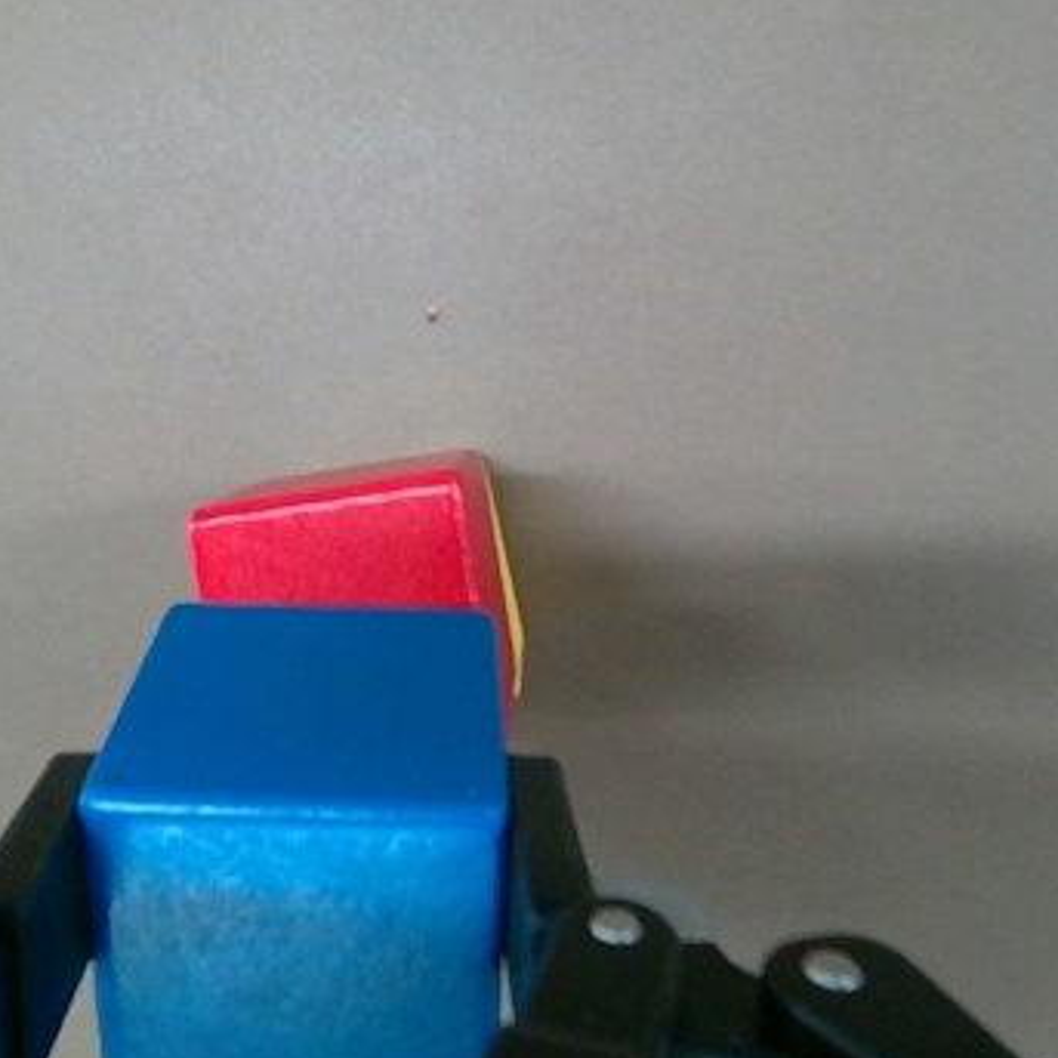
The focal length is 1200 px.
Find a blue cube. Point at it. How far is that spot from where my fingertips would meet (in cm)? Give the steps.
Where the fingertips would meet: at (311, 824), depth ≈ 16.4 cm
Blue cube: at (297, 859), depth ≈ 12.8 cm
Forward = object depth - fingertip depth = 12.8 - 16.4 = -3.6 cm
Right of the fingertips ≈ 0.1 cm
Down from the fingertips ≈ -0.9 cm
Straight-line distance = sqrt(forward^2 + right^2 + down^2) = sqrt((-3.6)^2 + 0.1^2 + (-0.9)^2) = 3.7 cm
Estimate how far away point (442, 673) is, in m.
0.153
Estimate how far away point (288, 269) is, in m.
0.299
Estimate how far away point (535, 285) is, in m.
0.290
